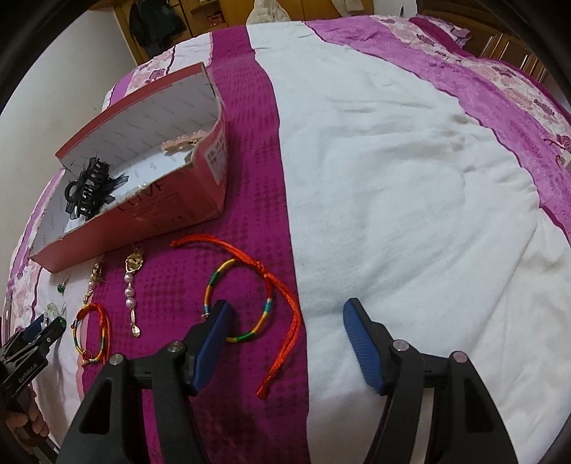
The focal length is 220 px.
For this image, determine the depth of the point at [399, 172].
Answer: About 5.3 inches from the camera.
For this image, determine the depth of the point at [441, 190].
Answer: About 4.9 inches from the camera.
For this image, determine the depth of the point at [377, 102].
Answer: About 7.6 inches from the camera.
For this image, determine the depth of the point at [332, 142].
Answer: About 6.3 inches from the camera.
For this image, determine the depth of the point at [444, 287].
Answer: About 3.7 inches from the camera.
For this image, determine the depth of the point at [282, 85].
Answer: About 9.9 inches from the camera.
